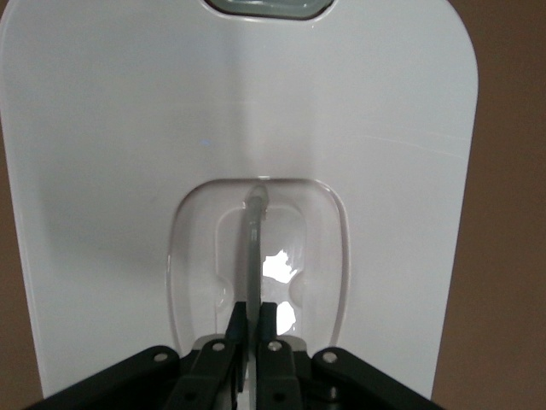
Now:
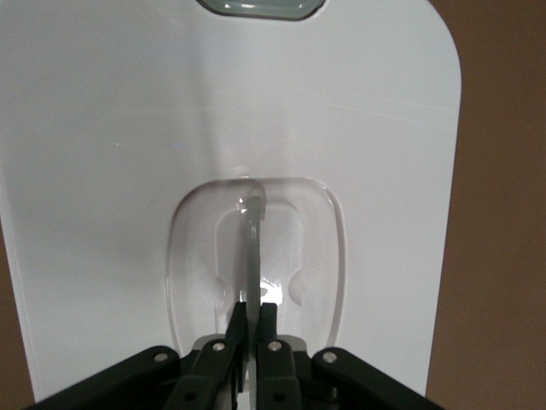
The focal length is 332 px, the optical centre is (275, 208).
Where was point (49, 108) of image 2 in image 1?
[43, 55]
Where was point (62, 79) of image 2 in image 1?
[59, 22]
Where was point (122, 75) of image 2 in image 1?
[131, 24]
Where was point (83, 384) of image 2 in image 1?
on the gripper
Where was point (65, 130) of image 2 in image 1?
[60, 84]
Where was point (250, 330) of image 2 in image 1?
on the gripper
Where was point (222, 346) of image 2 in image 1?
on the gripper
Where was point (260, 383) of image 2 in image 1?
on the gripper
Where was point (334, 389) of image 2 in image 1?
on the gripper
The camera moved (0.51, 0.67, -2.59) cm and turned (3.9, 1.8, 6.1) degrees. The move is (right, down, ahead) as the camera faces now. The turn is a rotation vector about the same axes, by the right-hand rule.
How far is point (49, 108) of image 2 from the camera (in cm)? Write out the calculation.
Match in image 1: (43, 55)
Lens distortion: small
Corrected for the turn = (43, 55) rotated by (-3.9, -1.8, -6.1) degrees = (20, 104)
Parallax in x = 20 − 49 = -29 px
Pixels from centre = 20 − 275 = -255 px
Depth = (focal length × move right − pixels from centre × move ahead) / parallax = (332 × 0.51 − (-255) × (-2.59)) / (-29) = (169.32 − 660.45) / (-29) = -491.13 / (-29) = 16.9 cm
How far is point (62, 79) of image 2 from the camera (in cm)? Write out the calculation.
Match in image 1: (59, 22)
Lens distortion: small
Corrected for the turn = (59, 22) rotated by (-3.9, -1.8, -6.1) degrees = (34, 71)
Parallax in x = 34 − 62 = -28 px
Pixels from centre = 34 − 275 = -241 px
Depth = (focal length × move right − pixels from centre × move ahead) / parallax = (332 × 0.51 − (-241) × (-2.59)) / (-28) = (169.32 − 624.19) / (-28) = -454.87 / (-28) = 16.2 cm
